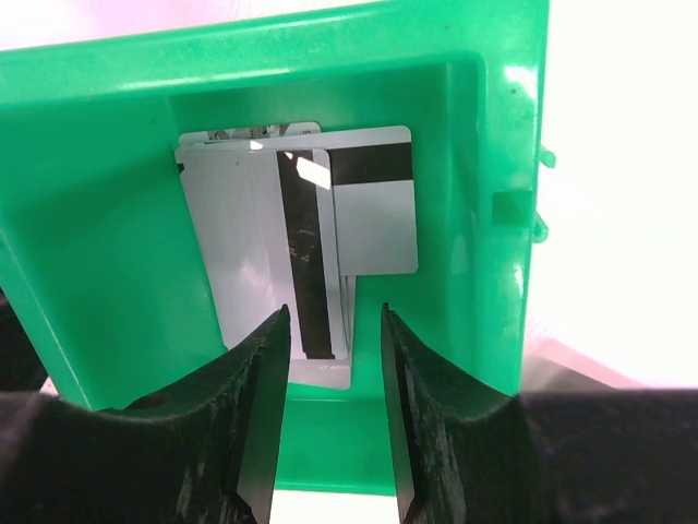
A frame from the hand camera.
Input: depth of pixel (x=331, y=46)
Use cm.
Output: 6.9 centimeters
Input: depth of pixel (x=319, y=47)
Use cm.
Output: 6.9 centimeters
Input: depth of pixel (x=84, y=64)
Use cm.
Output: 7.8 centimeters
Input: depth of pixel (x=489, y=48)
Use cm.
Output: 6.6 centimeters
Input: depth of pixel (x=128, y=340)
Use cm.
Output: 13.1 centimeters
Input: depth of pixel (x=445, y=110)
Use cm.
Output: 13.9 centimeters
